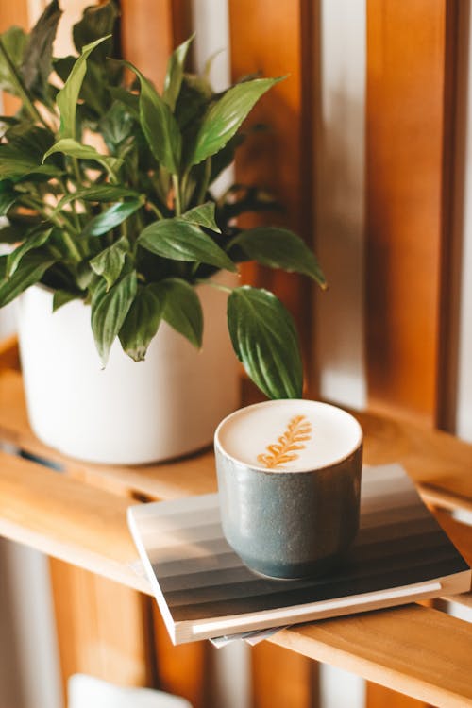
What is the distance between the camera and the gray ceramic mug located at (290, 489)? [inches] I'd estimate 29.3in.
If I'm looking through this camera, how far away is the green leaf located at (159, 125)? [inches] I'd say 32.4in.
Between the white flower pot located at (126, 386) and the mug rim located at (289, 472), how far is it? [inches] Approximately 7.0in.
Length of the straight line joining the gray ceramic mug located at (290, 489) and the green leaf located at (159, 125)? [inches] Somewhere around 9.6in.
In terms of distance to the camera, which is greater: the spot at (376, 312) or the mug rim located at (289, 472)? That would be the spot at (376, 312).
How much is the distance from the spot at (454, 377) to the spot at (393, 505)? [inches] Roughly 6.2in in a straight line.
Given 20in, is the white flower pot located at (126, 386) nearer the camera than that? No.
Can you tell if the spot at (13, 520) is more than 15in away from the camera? Yes.
